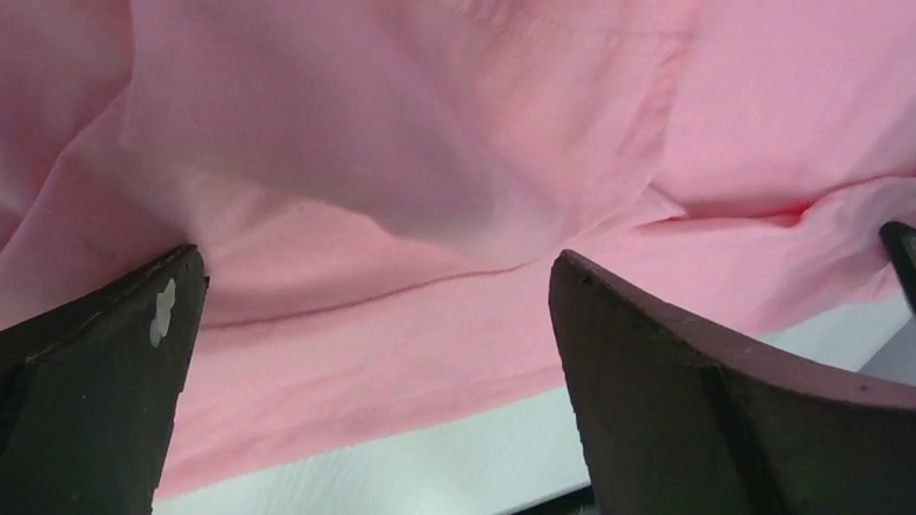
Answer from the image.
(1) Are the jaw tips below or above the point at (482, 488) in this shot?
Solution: above
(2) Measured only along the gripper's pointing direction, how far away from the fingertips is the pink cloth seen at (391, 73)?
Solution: around 1.2in
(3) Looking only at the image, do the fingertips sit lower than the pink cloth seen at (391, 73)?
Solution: yes
